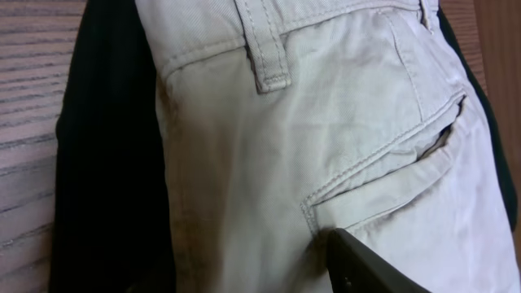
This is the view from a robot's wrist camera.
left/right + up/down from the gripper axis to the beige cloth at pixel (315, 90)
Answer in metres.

right by 0.02 / up by 0.05

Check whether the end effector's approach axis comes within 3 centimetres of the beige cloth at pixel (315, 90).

no

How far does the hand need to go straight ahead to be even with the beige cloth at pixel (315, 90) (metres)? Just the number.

0.02

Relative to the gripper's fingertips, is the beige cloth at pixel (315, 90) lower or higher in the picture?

higher

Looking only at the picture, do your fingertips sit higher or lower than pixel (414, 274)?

higher

